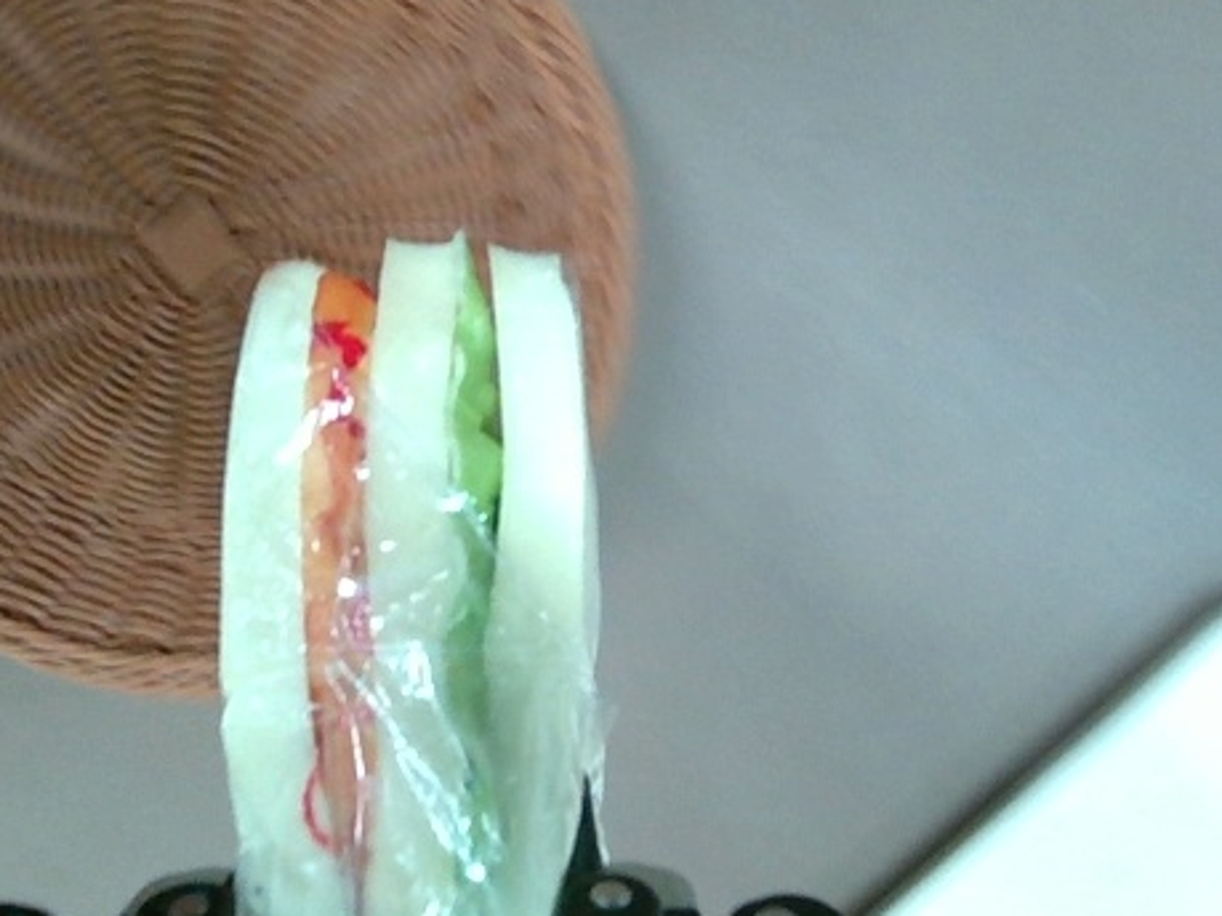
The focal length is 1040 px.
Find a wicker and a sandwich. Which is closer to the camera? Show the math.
Wicker: at (38, 238), depth ≈ 35.2 cm
Sandwich: at (419, 635), depth ≈ 13.0 cm
Comparison: 13.0 < 35.2
Closer to the camera: sandwich
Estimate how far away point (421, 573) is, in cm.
13.3
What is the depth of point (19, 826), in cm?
42.4
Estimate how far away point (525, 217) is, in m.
0.34
